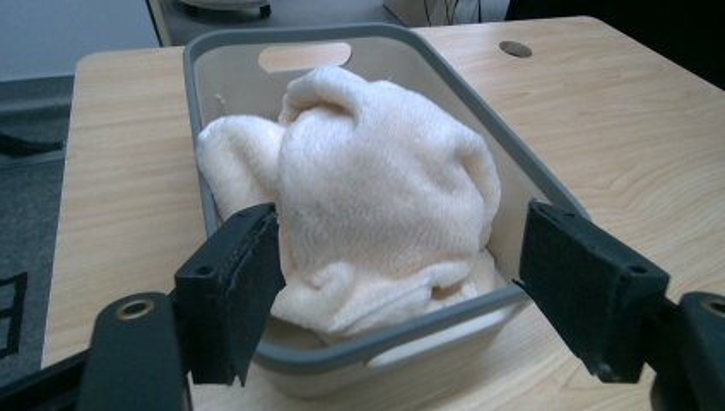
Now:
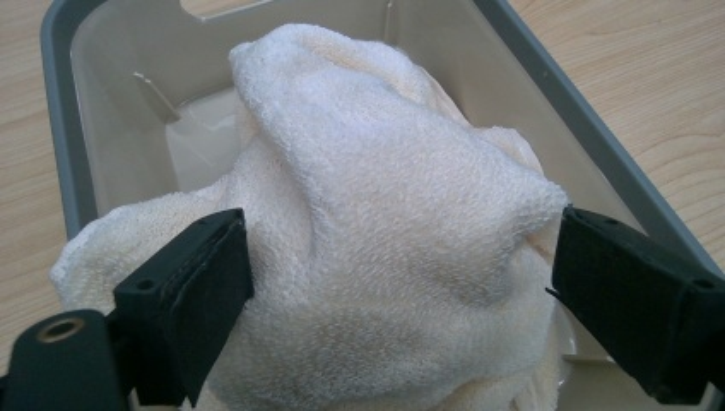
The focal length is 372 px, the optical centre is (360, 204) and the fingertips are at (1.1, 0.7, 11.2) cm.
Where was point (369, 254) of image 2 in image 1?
[383, 128]
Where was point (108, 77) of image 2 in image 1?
[204, 90]
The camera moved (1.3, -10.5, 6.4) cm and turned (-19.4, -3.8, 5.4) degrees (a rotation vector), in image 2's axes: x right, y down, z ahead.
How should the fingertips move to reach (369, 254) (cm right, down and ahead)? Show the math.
Match in image 1: (383, 128)
Lens distortion: small
Corrected for the turn = (383, 128) rotated by (19.4, 3.8, -5.4) degrees = (398, -23)
Disparity in y = -23 - 254 = -277 px
Pixels from centre = -23 - 204 = -227 px
Depth = (focal length * move down - pixels from centre * move ahead) / disparity = (372 * (-10.5) - (-227) * 6.4) / (-277) = (-3906 - (-1452.8)) / (-277) = -2453.2 / (-277) = 8.9 cm
Right of the camera = (x - centre x) * depth / focal length = (369 - 360) * 8.9 / 372 = 0.2 cm
Down from the camera = (y - centre y) * depth / focal length = (254 - 204) * 8.9 / 372 = 1.2 cm
From the fingertips = (right, down, depth) - fingertips = (0.2, 1.2, 8.9) - (1.1, 0.7, 11.2) = (-0.9, 0.5, -2.3) cm
Would the fingertips close on that exact spot? yes
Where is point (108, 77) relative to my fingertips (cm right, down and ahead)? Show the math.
Match in image 1: (204, 90)
Lens distortion: small
Corrected for the turn = (204, 90) rotated by (19.4, 3.8, -5.4) degrees = (190, -46)
Disparity in y = -46 - 77 = -123 px
Pixels from centre = -46 - 204 = -250 px
Depth = (focal length * move down - pixels from centre * move ahead) / disparity = (372 * (-10.5) - (-250) * 6.4) / (-123) = (-3906 - (-1600)) / (-123) = -2306 / (-123) = 18.7 cm
Right of the camera ~ -12.8 cm
Down from the camera ~ -6.5 cm
From the fingertips = (right, down, depth) - fingertips = (-12.8, -6.5, 18.7) - (1.1, 0.7, 11.2) = (-13.9, -7.2, 7.5) cm
Would the fingertips close on that exact spot? no
